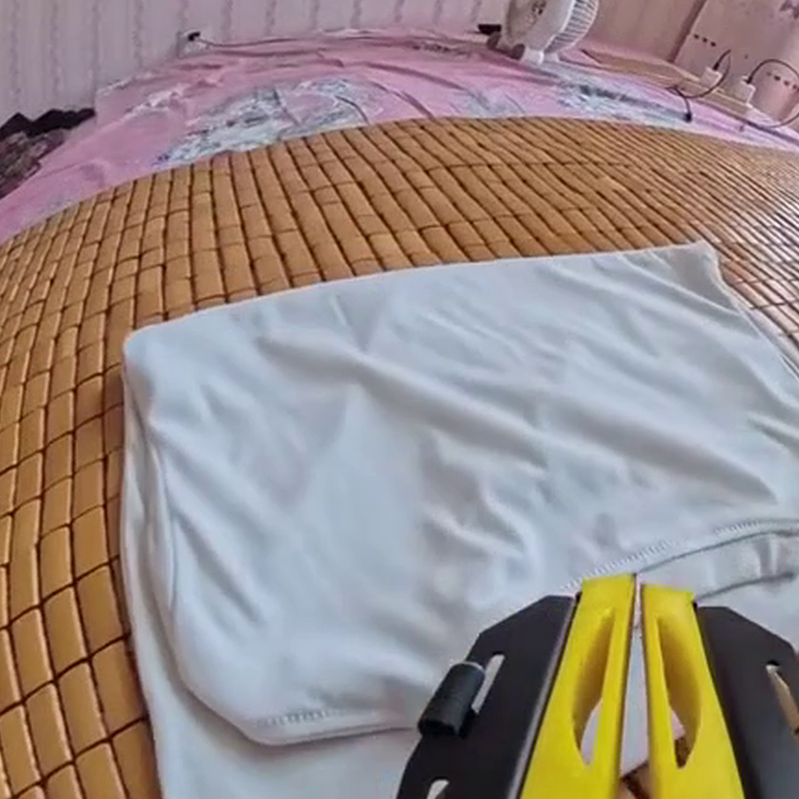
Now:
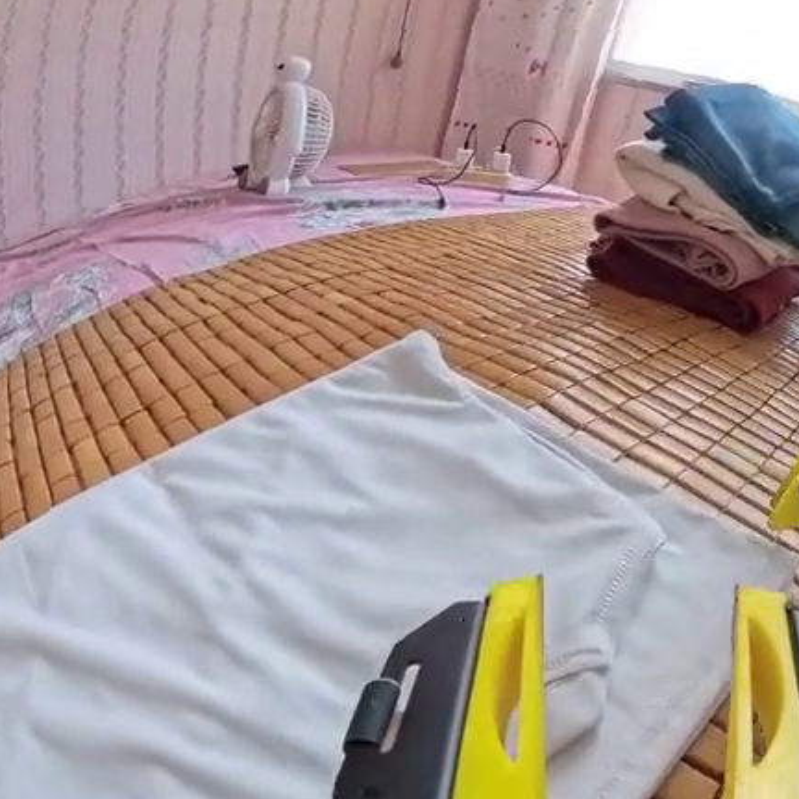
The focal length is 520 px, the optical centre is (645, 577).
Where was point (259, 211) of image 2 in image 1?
[516, 75]
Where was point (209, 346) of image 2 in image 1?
[499, 190]
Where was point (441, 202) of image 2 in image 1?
[688, 116]
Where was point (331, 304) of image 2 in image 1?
[607, 187]
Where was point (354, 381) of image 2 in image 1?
[645, 264]
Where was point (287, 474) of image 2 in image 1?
[594, 318]
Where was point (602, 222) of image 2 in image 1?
out of view
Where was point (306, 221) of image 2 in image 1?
[564, 98]
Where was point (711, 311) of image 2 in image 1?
out of view
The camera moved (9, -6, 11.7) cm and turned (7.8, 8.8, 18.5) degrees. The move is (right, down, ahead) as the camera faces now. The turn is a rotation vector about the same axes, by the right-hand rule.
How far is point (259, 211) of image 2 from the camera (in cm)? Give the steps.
Match in image 1: (516, 75)
Lens distortion: too large to triangulate
Depth ≈ 80.0 cm
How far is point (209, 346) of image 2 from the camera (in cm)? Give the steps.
Match in image 1: (499, 190)
Lens distortion: too large to triangulate
Depth ≈ 42.4 cm
